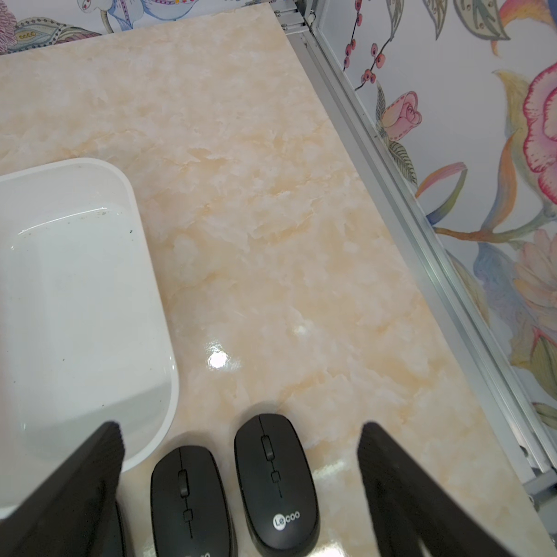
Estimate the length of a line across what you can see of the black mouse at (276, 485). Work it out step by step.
True size ≈ 5.7 cm
Edges: (241, 493), (312, 478)
Size in the image = √((312 - 241)² + (493 - 478)²) = 73 px
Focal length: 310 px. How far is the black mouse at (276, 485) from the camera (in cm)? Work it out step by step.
Distance = focal length · true size / size in the image = 310 · 5.7 / 73 = 24.2 cm
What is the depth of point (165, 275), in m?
0.322
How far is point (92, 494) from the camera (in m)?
0.071
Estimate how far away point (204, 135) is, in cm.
38.5
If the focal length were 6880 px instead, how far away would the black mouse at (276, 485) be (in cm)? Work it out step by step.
Distance = focal length · true size / size in the image = 6880 · 5.7 / 73 = 537.2 cm
